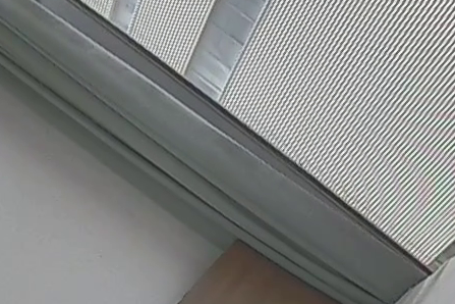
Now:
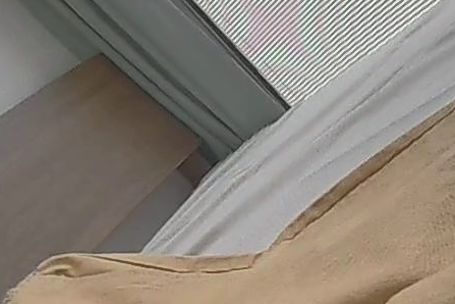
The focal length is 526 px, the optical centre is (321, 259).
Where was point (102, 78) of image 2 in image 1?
[245, 263]
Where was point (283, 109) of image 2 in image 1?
[422, 274]
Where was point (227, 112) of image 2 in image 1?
[367, 280]
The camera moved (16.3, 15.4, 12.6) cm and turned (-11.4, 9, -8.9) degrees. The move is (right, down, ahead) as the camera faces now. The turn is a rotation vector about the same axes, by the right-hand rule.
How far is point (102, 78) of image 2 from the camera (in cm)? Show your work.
Match in image 1: (245, 263)
Lens distortion: too large to triangulate
Estimated depth ≈ 133.6 cm
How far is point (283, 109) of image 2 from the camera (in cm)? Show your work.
Match in image 1: (422, 274)
Lens distortion: small
Corrected for the turn = (422, 274) rotated by (11.4, -9, 8.9) degrees = (344, 178)
Parallax in y = 178 − 109 = 69 px
Pixels from centre = 178 − 259 = -81 px
Depth = (focal length × move down − pixels from centre × move ahead) ÷ parallax = (526 × 15.4 − (-81) × 12.6) ÷ 69 = (8100.4 − (-1020.6)) ÷ 69 = 9121 ÷ 69 = 132.2 cm
